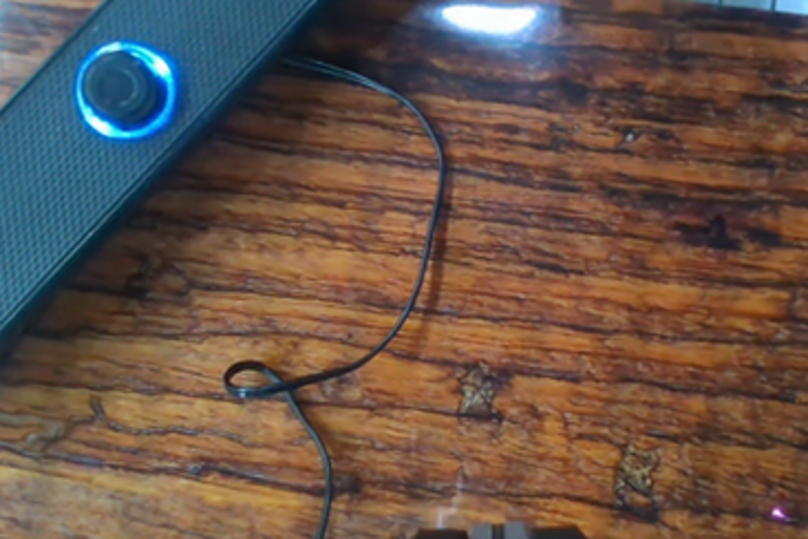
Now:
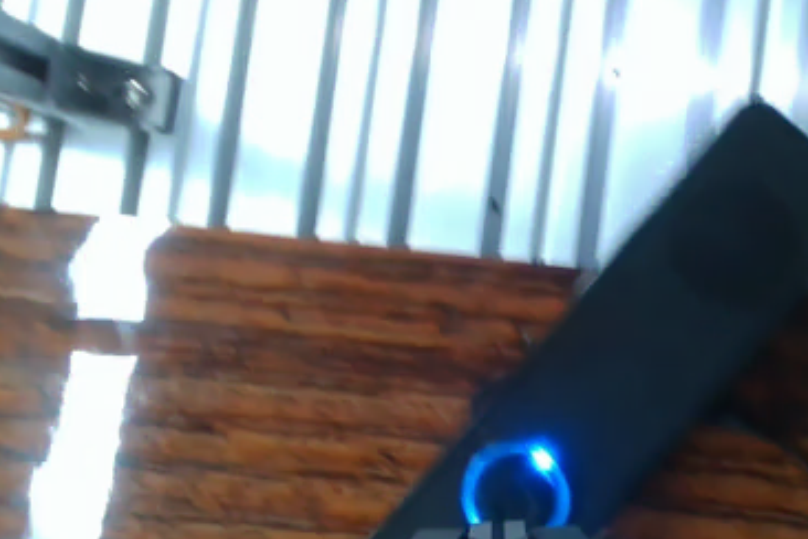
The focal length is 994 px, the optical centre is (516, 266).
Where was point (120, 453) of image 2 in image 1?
out of view
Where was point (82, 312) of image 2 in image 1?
out of view
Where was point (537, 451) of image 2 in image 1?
[146, 50]
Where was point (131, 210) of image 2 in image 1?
out of view
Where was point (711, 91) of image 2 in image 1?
out of view
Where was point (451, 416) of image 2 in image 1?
hidden
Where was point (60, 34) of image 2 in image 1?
out of view
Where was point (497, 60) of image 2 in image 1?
out of view
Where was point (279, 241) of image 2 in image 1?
out of view
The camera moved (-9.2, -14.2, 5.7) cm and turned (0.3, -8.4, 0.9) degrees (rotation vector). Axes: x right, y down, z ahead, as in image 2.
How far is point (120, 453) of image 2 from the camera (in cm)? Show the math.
Match in image 1: out of view, so can't triangulate
Depth ~ 42.1 cm
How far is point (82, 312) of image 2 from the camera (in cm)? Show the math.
Match in image 1: out of view, so can't triangulate
Depth ~ 42.8 cm
